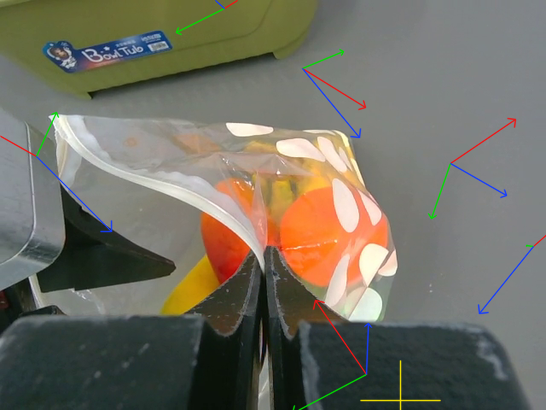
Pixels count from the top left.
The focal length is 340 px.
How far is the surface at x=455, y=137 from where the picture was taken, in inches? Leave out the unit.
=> 13.4
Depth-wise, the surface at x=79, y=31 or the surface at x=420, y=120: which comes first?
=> surface at x=79, y=31
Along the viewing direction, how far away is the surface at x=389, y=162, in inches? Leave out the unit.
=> 13.5
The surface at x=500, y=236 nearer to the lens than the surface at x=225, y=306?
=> No.
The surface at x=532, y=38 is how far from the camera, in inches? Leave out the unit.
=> 14.1
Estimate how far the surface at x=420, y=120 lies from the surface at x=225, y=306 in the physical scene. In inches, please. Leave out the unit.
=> 13.2
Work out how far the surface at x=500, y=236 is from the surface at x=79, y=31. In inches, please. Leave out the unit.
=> 17.0
